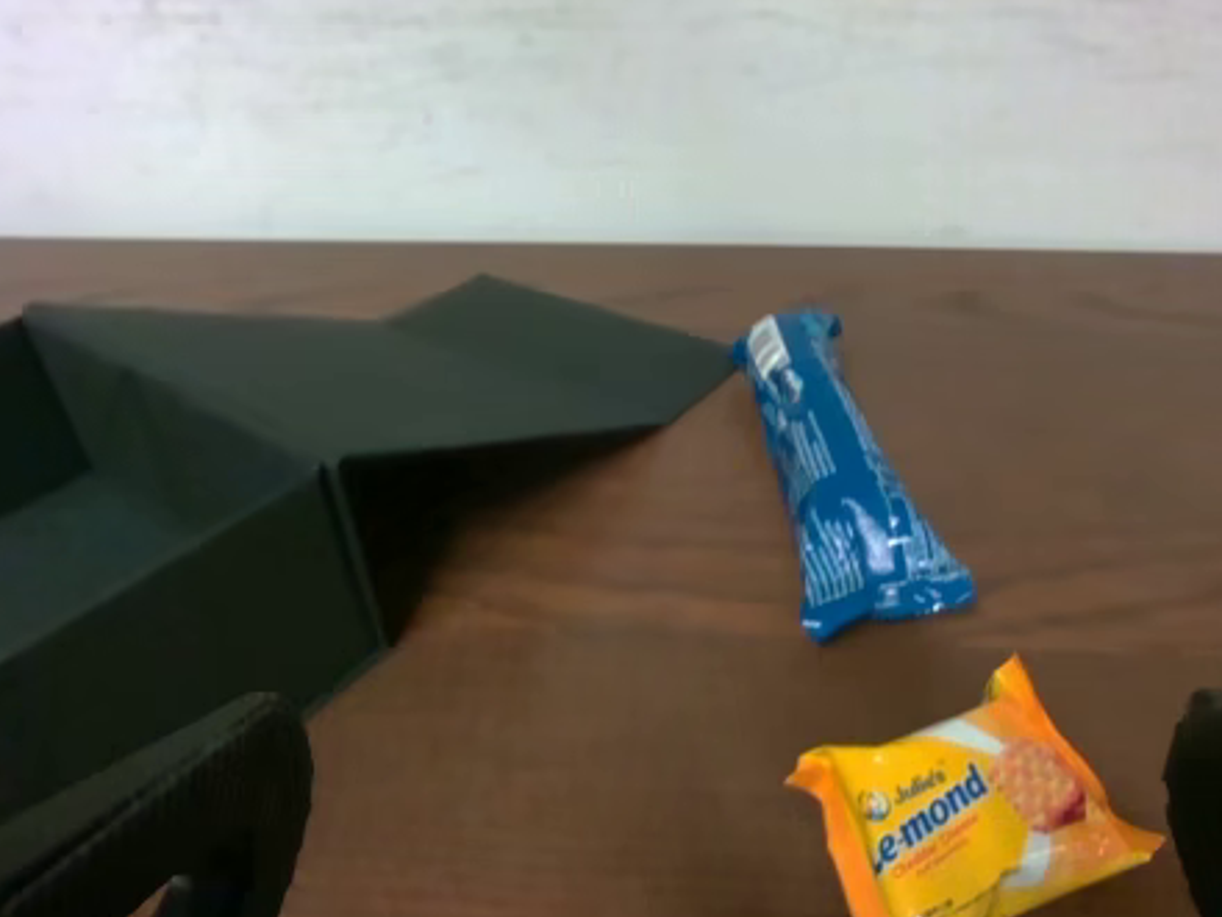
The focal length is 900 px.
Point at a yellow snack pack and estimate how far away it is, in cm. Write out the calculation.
Pixel: (970, 823)
Endpoints: (837, 872), (1079, 759)
Size in pixels = √((1079 - 837)² + (872 - 759)²) = 267 px
Real size ≈ 7.4 cm
Distance = focal length × real size / size in pixels = 900 × 7.4 / 267 = 24.9 cm
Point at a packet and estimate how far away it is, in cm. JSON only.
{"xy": [884, 573], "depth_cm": 29.9}
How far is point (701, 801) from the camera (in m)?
0.26
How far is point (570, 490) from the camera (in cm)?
38.1
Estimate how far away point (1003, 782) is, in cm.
23.9
